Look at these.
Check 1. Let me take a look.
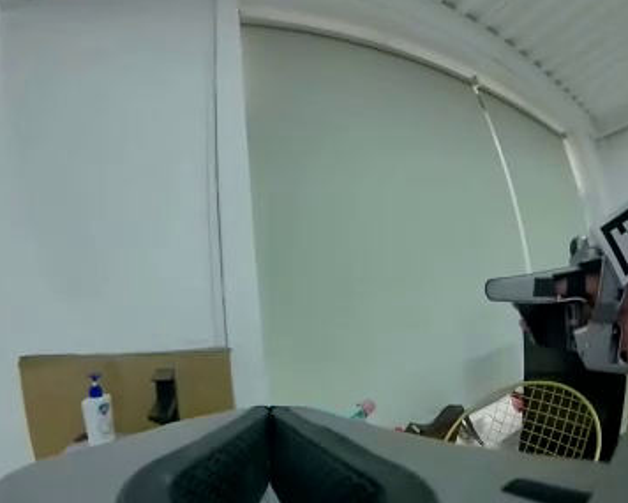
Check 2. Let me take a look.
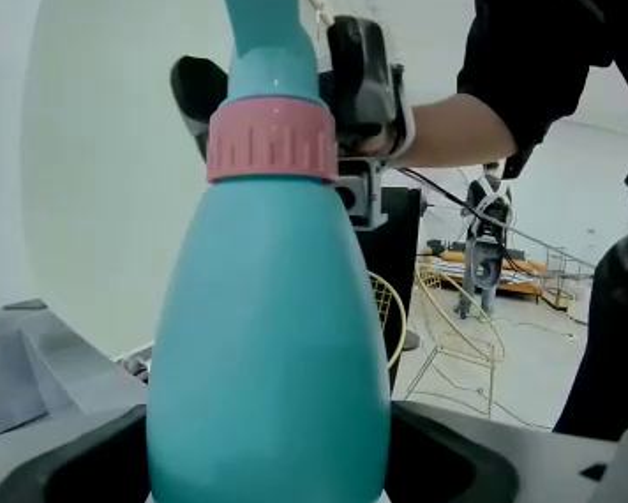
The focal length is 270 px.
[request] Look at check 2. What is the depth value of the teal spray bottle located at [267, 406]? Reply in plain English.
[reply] Around 5.6 cm.
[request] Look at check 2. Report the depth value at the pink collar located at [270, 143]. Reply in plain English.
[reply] Looks like 6.9 cm.
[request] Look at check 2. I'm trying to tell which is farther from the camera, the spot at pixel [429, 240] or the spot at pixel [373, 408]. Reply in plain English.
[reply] the spot at pixel [429, 240]
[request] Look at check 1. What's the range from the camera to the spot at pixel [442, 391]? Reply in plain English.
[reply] That's 112.5 cm.
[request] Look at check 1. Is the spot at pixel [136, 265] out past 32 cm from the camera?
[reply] Yes.
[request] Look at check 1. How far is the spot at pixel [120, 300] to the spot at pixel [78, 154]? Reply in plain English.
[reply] Just about 49.6 cm.
